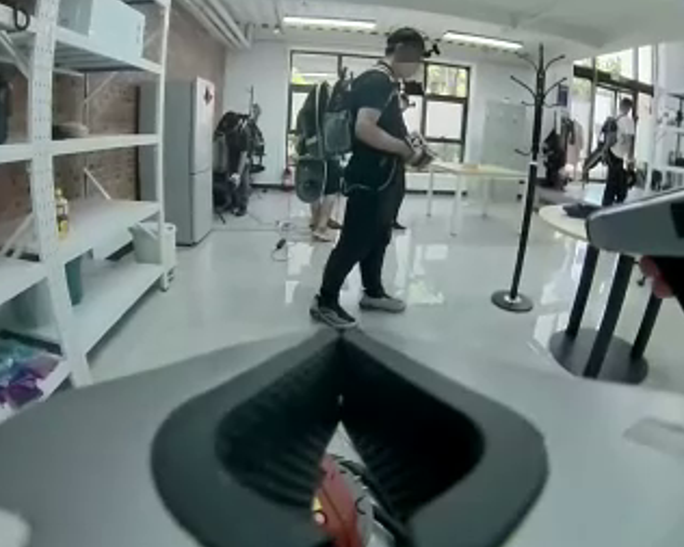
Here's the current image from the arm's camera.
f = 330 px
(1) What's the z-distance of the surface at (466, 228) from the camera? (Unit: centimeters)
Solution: 395.4 cm
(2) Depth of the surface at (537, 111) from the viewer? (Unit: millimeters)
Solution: 1653 mm
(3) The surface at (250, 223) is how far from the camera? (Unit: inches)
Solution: 141.8 in
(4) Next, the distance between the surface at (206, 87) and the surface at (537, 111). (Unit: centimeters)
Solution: 266.6 cm
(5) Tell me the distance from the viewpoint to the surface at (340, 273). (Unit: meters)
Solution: 1.815 m
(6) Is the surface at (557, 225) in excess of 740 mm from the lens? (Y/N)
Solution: Y
